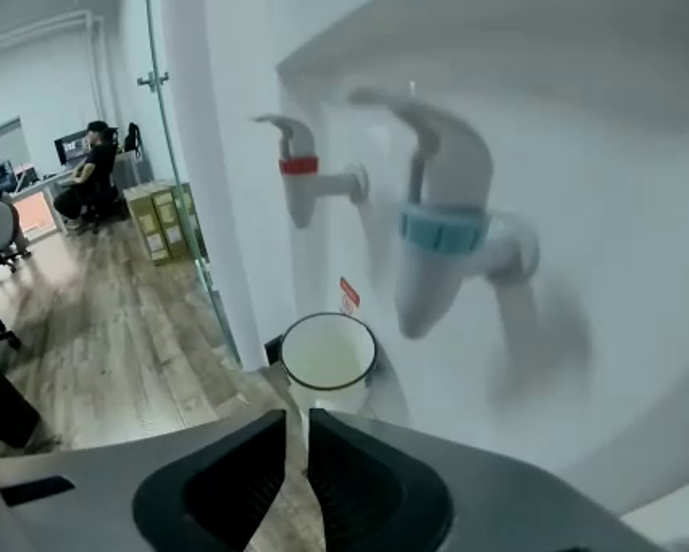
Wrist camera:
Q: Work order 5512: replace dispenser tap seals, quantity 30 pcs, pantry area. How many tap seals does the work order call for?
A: 30 pcs
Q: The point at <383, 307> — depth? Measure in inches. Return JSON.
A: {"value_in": 7.1}
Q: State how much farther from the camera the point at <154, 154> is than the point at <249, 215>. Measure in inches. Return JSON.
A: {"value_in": 51.5}
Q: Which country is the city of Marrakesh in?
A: Morocco
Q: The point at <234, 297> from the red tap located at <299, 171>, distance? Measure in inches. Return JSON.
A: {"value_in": 20.5}
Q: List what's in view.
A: Two dispenser taps, a white cup with a dark rim, a black gripper, a glass door, cardboard boxes, and a person sitting at a desk with a monitor.
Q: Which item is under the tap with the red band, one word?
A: Cup
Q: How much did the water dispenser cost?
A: Can't tell from a photo.
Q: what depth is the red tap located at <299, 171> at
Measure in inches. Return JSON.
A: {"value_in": 5.4}
